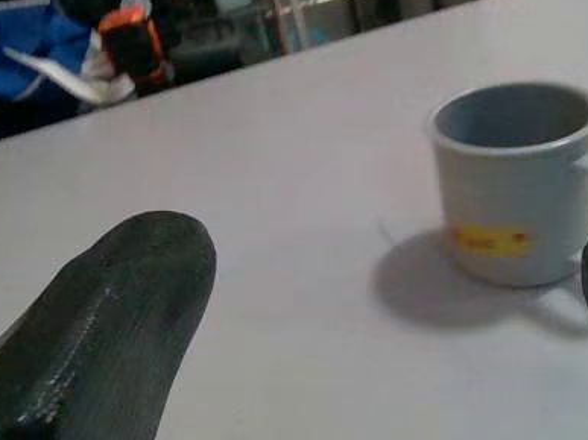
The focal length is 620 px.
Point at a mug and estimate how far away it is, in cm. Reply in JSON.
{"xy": [520, 181], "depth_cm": 25.6}
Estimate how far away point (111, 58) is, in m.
0.772
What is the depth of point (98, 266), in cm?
7.6
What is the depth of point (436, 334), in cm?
28.6
